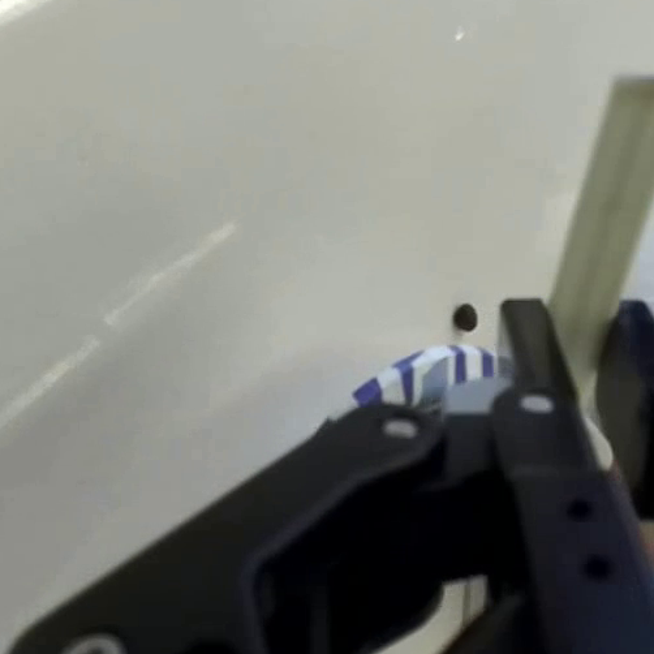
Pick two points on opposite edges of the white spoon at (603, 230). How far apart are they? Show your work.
Actual size ≈ 1.2 cm
Endpoints: (570, 219), (639, 242)
Apparent size = sqrt((639 - 570)^2 + (242 - 219)^2) = 73 px
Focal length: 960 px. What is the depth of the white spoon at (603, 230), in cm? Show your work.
Depth = focal length * actual size / apparent size = 960 * 1.2 / 73 = 15.8 cm
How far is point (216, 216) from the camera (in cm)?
20.8
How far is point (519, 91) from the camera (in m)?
0.306
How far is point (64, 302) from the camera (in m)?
0.179
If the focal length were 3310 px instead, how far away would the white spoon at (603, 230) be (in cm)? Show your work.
Depth = focal length * actual size / apparent size = 3310 * 1.2 / 73 = 54.4 cm
